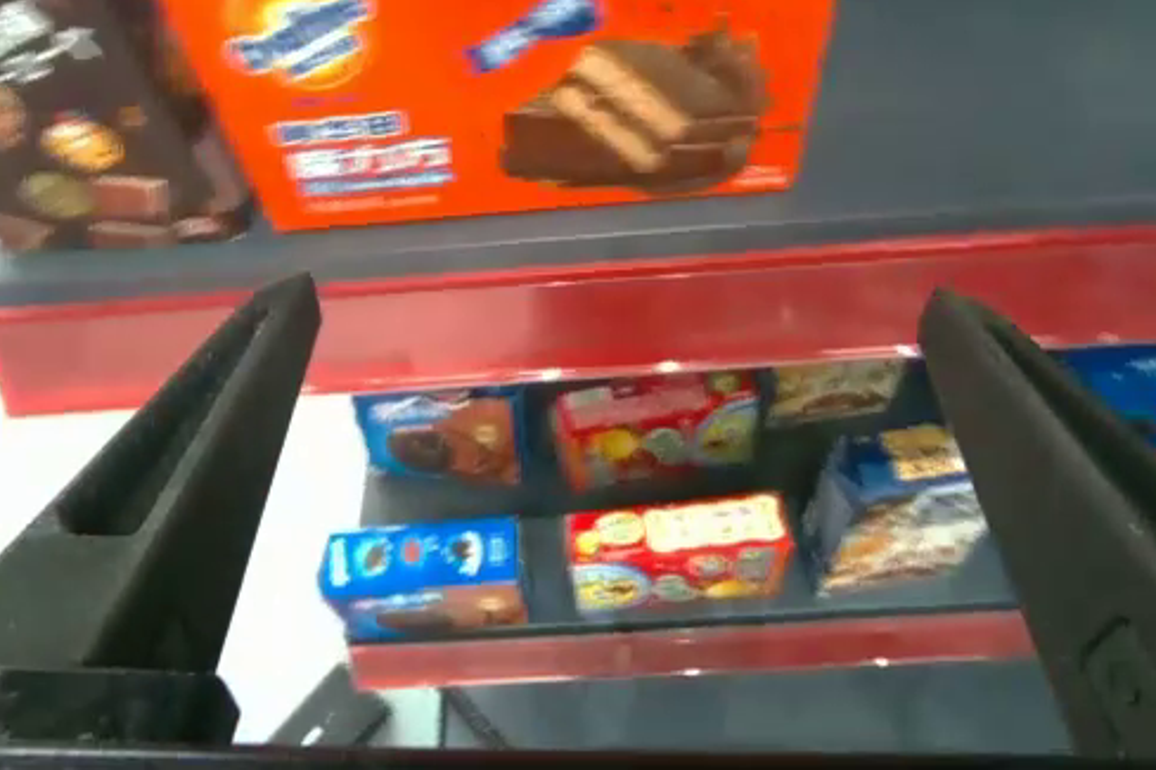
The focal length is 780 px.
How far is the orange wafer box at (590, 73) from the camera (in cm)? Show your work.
True span ≈ 15.5 cm
Edge pixels: (197, 73), (816, 73)
Span in pixels = 816 − 197 = 619 px
Depth = focal length × true span ÷ span in pixels = 780 × 15.5 ÷ 619 = 19.5 cm
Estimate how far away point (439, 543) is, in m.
0.478
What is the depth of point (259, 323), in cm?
11.0
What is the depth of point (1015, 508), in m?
0.099
